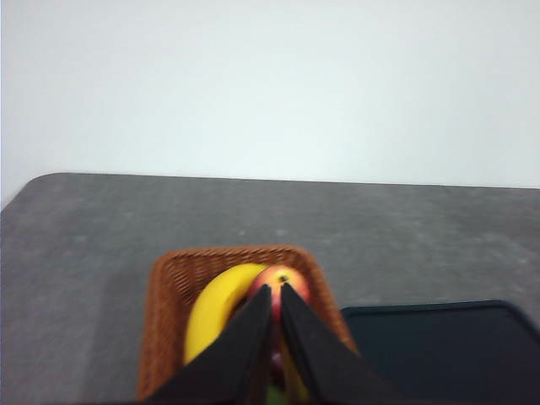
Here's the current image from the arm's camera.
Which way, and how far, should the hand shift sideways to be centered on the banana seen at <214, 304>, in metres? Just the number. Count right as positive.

-0.07

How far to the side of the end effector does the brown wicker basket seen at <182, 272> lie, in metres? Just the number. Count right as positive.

-0.11

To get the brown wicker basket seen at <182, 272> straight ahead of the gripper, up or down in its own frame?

down

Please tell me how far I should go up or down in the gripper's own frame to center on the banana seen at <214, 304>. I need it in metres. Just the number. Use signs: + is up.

-0.17

